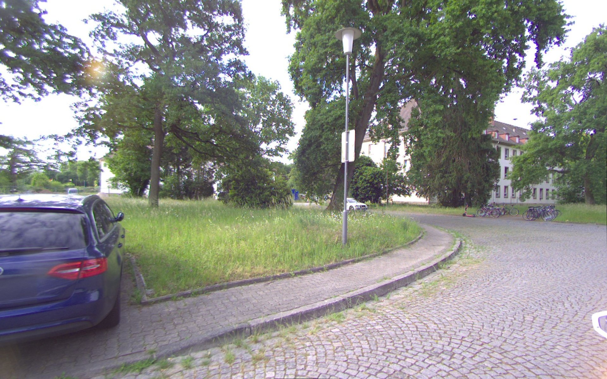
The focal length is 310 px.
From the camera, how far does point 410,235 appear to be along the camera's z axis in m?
10.6

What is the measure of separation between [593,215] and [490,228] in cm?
1412

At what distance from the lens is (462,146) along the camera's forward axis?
110ft

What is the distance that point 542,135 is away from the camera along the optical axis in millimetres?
42757

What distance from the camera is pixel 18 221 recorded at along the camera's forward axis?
3098 millimetres

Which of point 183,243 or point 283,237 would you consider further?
point 283,237

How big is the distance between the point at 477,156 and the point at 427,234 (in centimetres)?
2686

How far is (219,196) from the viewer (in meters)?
30.7

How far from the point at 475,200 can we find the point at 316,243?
31065 mm

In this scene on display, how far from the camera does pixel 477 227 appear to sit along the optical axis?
1524cm

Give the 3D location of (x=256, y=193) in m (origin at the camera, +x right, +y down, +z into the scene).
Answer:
(-4.09, 0.11, 25.80)

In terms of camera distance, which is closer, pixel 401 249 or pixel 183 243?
pixel 183 243

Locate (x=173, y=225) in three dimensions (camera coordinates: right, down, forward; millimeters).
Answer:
(-3818, 949, 8963)

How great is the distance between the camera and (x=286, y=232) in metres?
7.51

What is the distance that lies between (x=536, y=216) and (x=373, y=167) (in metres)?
18.9

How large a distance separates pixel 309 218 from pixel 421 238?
450cm

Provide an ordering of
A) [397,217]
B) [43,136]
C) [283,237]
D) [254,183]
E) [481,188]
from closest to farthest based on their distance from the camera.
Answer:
[283,237] → [397,217] → [43,136] → [254,183] → [481,188]

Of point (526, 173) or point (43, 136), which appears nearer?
point (43, 136)

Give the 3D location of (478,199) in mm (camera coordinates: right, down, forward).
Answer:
(18552, 772, 33438)

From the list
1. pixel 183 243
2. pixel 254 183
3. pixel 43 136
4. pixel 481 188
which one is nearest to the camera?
pixel 183 243

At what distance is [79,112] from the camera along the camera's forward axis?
65.5 ft

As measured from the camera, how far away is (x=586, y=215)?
2244cm

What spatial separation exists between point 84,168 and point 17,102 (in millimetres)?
14360
